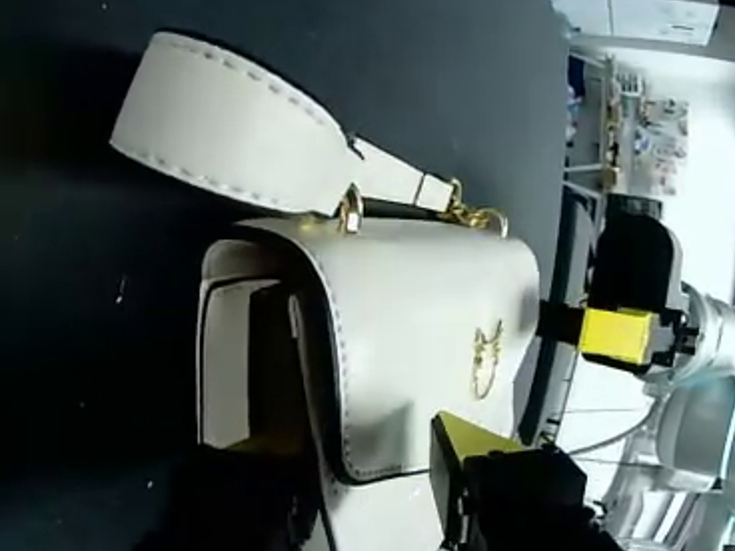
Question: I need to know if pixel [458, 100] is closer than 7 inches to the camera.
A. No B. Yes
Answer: A. No

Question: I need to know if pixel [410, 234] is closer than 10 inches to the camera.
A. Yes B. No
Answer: A. Yes

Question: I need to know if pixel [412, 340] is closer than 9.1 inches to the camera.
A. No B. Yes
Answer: B. Yes

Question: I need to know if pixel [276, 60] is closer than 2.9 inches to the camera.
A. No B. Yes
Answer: A. No

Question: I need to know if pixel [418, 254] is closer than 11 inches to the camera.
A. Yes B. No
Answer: A. Yes

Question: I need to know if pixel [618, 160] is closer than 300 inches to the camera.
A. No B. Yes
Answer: B. Yes

